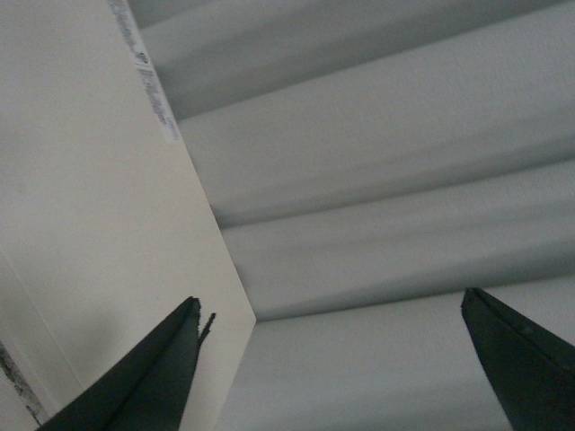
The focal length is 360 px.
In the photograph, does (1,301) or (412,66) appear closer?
(1,301)

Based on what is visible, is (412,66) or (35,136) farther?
(412,66)

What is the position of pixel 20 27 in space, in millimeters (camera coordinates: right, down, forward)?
(-132, -95, 175)

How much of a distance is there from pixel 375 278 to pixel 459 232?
0.259ft

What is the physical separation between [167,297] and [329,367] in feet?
0.599

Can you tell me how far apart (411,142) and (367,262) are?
0.105m

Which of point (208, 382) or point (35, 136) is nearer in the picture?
point (35, 136)

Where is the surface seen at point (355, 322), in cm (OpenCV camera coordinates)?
(5.9, 9.1, 31.4)

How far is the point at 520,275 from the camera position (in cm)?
29.7

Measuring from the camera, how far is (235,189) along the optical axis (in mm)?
314

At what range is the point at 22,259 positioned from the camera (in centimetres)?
14.0

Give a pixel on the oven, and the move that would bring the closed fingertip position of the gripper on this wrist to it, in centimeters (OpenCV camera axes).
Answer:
(82, 225), offset (-10.9, -2.0, 7.5)

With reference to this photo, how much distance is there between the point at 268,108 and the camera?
11.15 inches

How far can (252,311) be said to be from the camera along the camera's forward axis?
35.2 cm

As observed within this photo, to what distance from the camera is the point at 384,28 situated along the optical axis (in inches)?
10.19

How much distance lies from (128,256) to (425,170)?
0.222m

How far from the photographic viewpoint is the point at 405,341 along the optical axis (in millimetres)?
307

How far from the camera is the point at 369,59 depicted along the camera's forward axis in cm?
26.7
